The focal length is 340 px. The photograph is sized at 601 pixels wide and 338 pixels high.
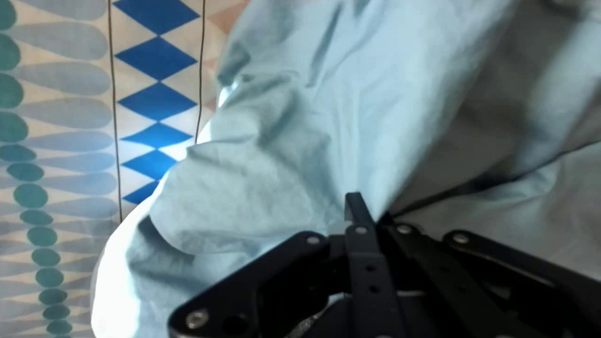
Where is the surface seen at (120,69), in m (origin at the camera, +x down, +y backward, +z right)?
(-0.055, -0.187, -0.099)

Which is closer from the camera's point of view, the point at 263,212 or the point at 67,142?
the point at 263,212

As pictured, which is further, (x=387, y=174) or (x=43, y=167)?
(x=43, y=167)

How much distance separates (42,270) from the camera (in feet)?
0.816

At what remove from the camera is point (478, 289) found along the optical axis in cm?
8.9

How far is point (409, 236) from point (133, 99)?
0.543 ft

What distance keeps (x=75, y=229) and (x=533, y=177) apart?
30.8 cm

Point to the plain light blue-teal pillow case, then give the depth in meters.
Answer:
(281, 174), 0.179 meters

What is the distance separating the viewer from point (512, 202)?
22.5 centimetres

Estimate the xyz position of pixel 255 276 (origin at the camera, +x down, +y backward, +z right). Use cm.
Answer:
(3.1, -10.0, -1.4)

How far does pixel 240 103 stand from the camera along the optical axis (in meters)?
0.194

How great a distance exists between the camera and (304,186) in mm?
179

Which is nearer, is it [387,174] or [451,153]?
[387,174]

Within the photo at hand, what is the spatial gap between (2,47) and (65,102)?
35mm

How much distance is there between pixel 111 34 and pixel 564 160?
0.925 ft

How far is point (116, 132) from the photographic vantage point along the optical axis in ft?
0.663

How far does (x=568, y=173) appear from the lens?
0.766ft

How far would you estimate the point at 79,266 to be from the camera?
0.253m
